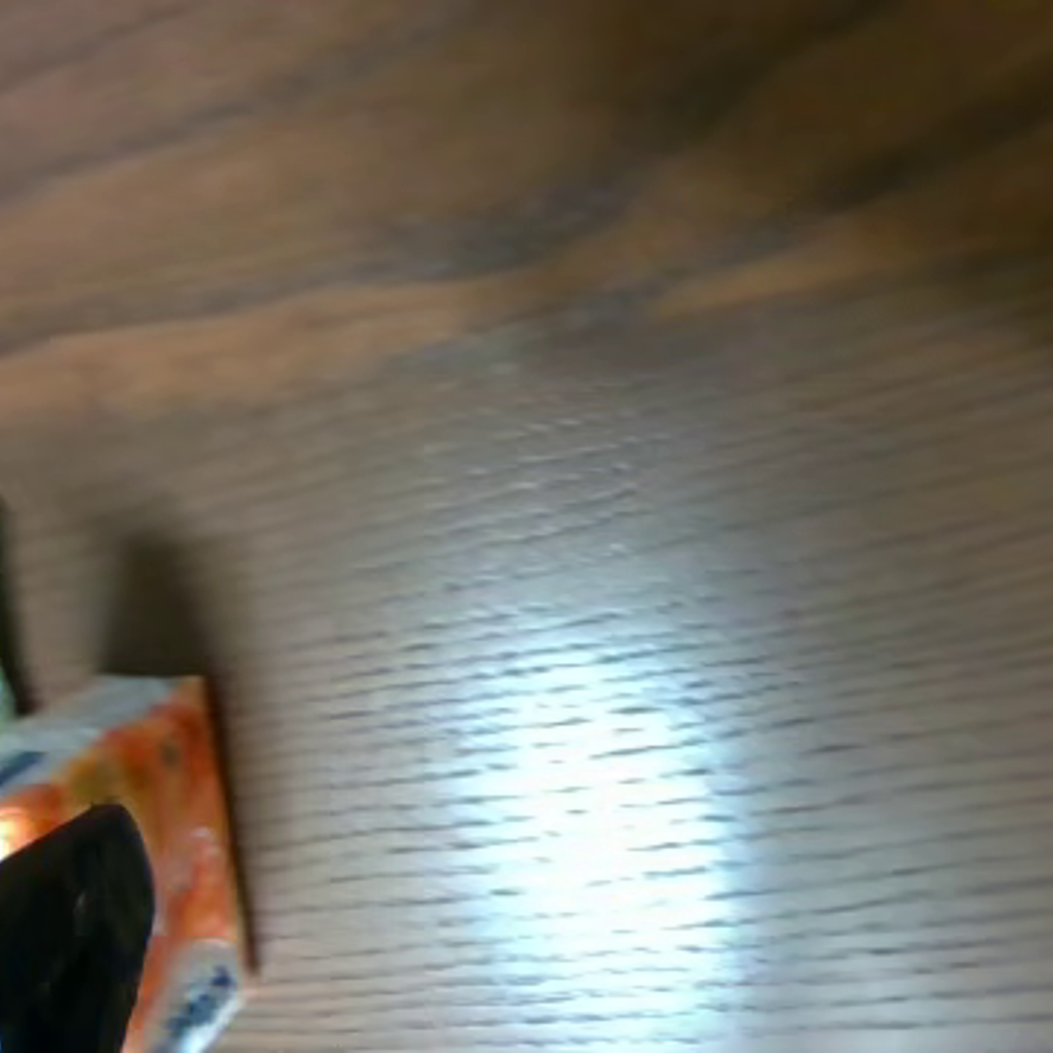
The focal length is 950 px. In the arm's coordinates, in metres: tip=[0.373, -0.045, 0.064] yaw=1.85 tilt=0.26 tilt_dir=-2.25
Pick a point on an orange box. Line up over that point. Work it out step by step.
Orange box: pixel (121, 747)
Going straight down, the gripper lands at: (670, 632)
Offset right in the image: about -0.091 m
Offset up in the image: about -0.017 m
Image right, in the arm's axes = (cos(yaw), sin(yaw)) = (cos(1.85), sin(1.85)) = (-0.276, 0.961)
Image up, in the arm's axes = (-sin(yaw), cos(yaw)) = (-0.961, -0.276)
Move = offset right * image right + offset up * image up = -0.091 * (-0.276, 0.961) + (-0.017) * (-0.961, -0.276) = (0.041, -0.083) m
New position = tip + move = (0.373, -0.045) + (0.041, -0.083) = (0.414, -0.128) m
Distance to move = sqrt(0.041^2 + (-0.083)^2) = 0.093 m
Lined up already (within 0.02 m)? 0.093 >= 0.02, so no
